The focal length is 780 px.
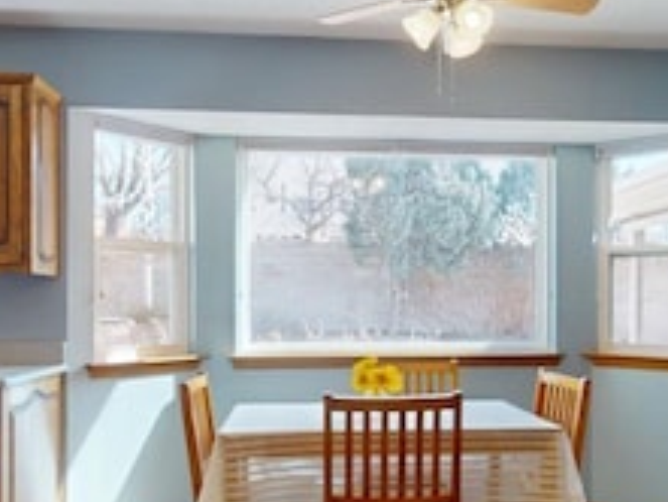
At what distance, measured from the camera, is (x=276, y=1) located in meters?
3.39

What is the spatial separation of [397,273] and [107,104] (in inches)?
67.1

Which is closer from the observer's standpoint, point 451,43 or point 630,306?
point 451,43

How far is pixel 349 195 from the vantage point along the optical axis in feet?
14.2

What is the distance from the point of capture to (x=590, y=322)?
165 inches

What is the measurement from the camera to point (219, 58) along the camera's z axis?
3.76 metres

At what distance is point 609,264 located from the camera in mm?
4218

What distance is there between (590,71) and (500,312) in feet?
4.44

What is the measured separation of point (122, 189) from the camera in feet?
13.1

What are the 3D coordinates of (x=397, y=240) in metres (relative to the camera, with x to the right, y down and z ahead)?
(0.36, -0.05, 4.30)

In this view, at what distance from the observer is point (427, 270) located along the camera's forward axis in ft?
14.1

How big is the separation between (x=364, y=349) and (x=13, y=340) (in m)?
1.73

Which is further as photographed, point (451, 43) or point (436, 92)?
point (436, 92)

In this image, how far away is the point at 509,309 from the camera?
4.31 metres

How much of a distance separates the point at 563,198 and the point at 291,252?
1528 millimetres

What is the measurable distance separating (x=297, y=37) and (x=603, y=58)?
1.51m

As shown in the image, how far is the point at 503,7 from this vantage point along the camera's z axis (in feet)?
11.2

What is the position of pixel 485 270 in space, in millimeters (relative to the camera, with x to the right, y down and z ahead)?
(854, 120, 4311)

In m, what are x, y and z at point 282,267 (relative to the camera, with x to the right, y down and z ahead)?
(-0.27, 0.10, 4.28)

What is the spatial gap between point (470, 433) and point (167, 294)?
209 cm

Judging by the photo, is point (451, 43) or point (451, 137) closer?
point (451, 43)
